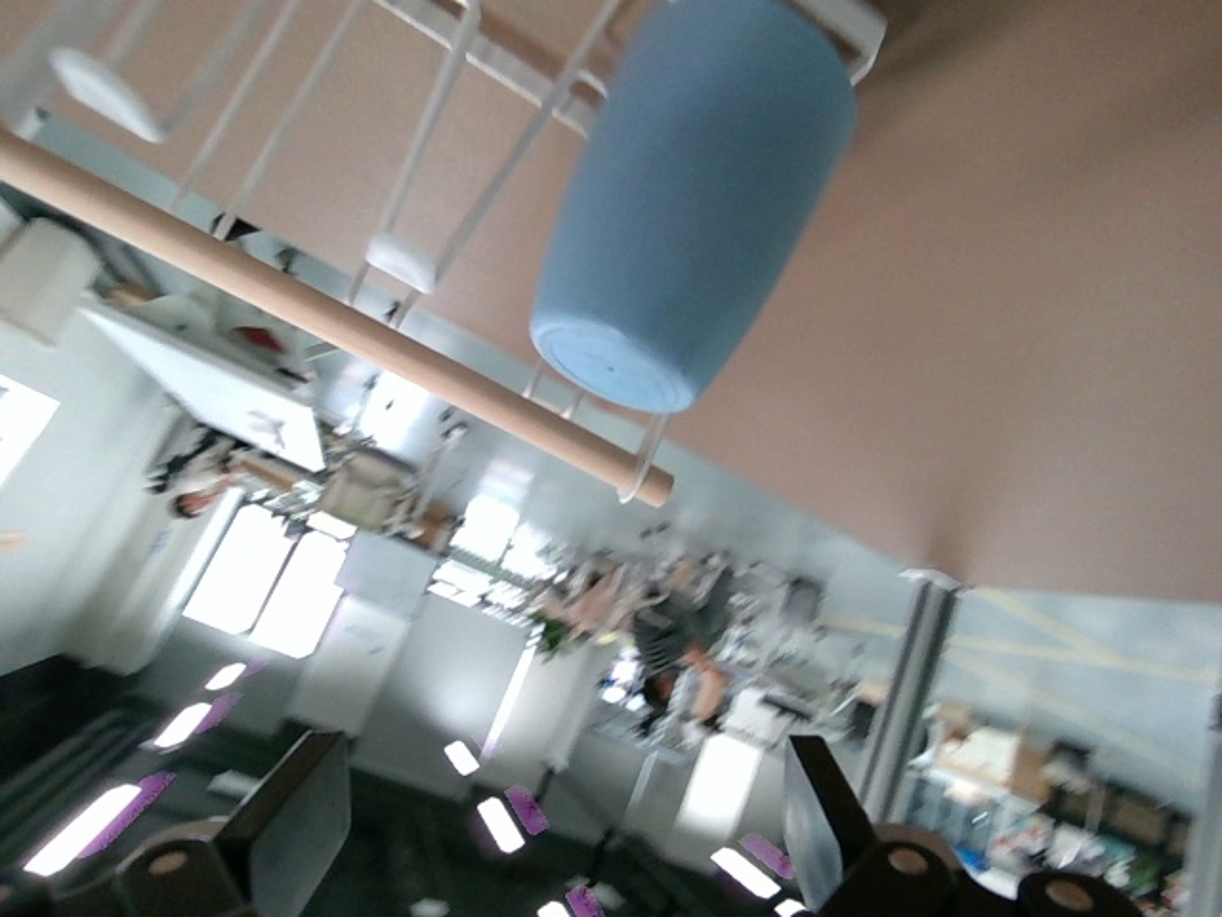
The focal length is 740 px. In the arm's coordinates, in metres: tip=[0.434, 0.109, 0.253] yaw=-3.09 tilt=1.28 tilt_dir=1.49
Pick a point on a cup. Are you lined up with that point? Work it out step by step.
Cup: pixel (688, 201)
Spot straight below the gripper: above the image
Gap right in the image: about -0.028 m
Gap up in the image: about -0.026 m
Image right, in the arm's axes = (cos(yaw), sin(yaw)) = (cos(-3.09), sin(-3.09)) = (-0.999, -0.052)
Image up, in the arm's axes = (-sin(yaw), cos(yaw)) = (0.052, -0.999)
Move = gap right * image right + gap up * image up = -0.028 * (-0.999, -0.052) + (-0.026) * (0.052, -0.999) = (0.027, 0.027) m
Target = tip + move = (0.434, 0.109) + (0.027, 0.027) = (0.461, 0.136) m
Length of the move = sqrt(0.027^2 + 0.027^2) = 0.038 m
Lined up (within 0.02 m)? 0.038 >= 0.02, so no
